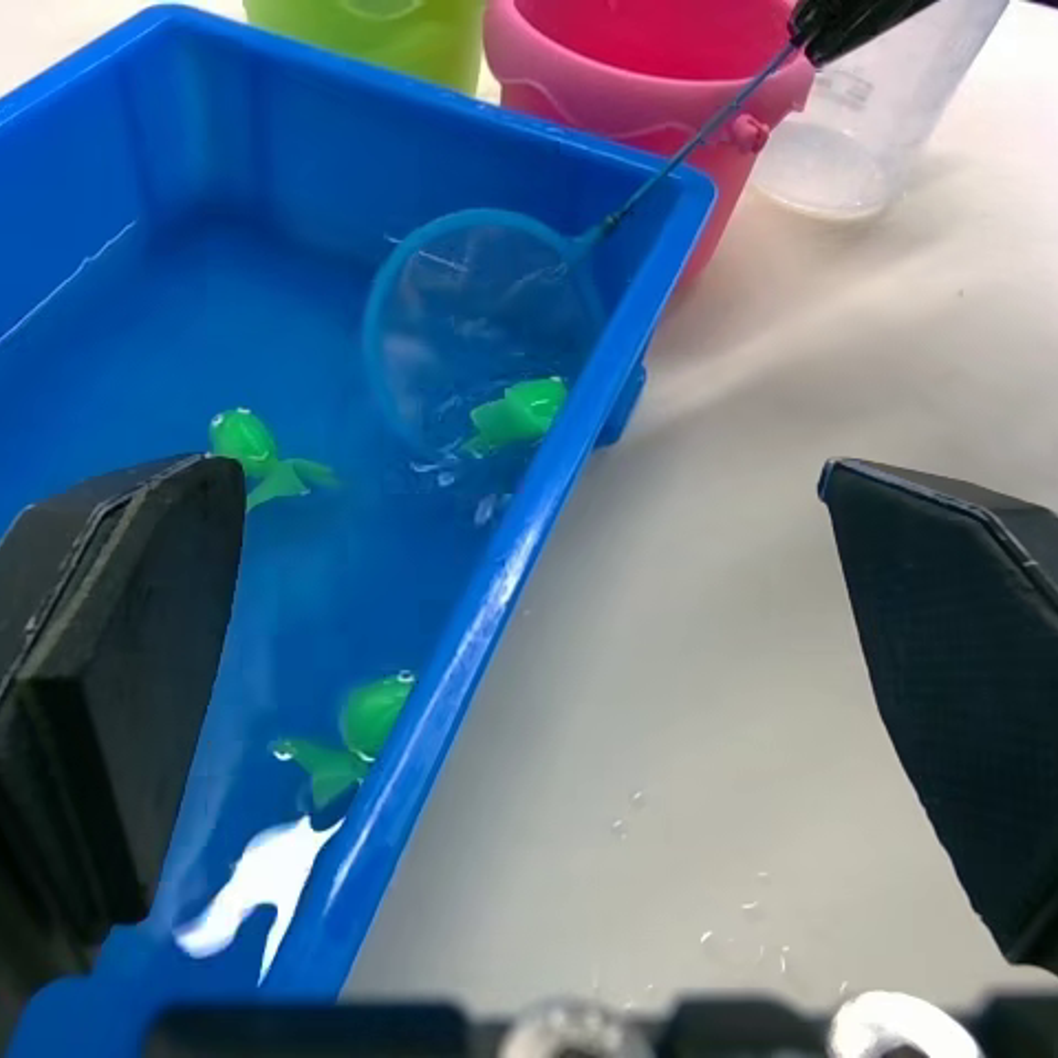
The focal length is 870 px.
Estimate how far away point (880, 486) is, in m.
0.087
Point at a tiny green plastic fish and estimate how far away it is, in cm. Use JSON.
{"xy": [521, 406], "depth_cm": 24.5}
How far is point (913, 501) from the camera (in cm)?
8.0
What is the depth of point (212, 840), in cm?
19.0
